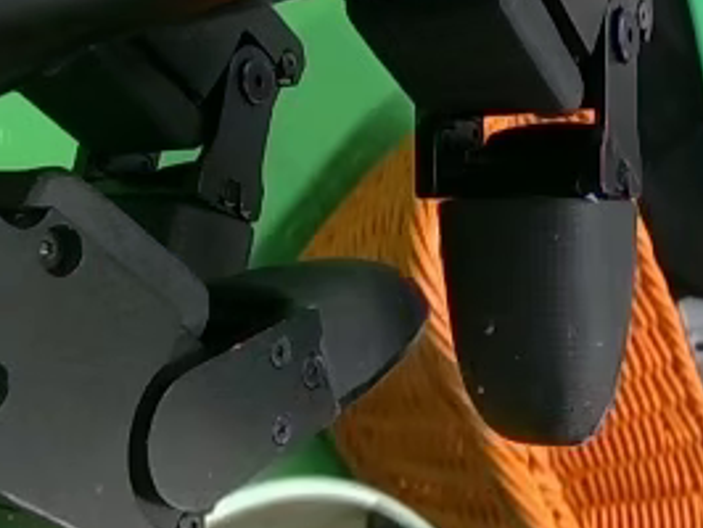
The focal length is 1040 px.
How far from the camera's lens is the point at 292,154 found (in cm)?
38.9

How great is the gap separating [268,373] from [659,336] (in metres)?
0.400

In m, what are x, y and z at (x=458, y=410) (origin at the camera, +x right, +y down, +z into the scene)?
(0.032, 0.042, 0.304)

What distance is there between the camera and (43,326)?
90mm

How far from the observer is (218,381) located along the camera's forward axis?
0.346 ft

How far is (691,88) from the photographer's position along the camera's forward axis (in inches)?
34.48

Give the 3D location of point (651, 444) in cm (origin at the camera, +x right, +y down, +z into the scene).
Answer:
(14.8, 8.9, 50.2)

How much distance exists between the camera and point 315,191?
399 millimetres

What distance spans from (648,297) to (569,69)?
0.364m

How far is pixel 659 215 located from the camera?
0.953m

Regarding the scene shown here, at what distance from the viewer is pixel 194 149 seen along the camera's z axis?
140 mm

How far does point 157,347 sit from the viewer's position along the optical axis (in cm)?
10.1

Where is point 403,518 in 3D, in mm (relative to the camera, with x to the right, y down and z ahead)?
(14, 64, 265)

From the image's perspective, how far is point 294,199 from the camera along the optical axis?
15.21 inches
